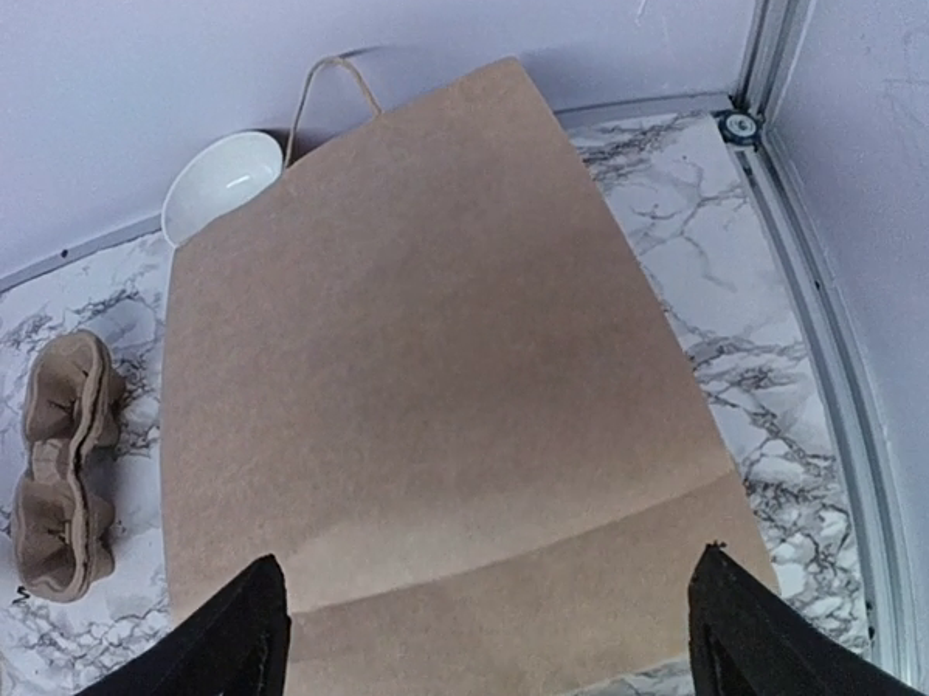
> How much approach distance remains between the fingertips and the brown paper bag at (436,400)?
117 millimeters.
> Sideways adjustment for the brown paper bag?
19 millimeters to the left.
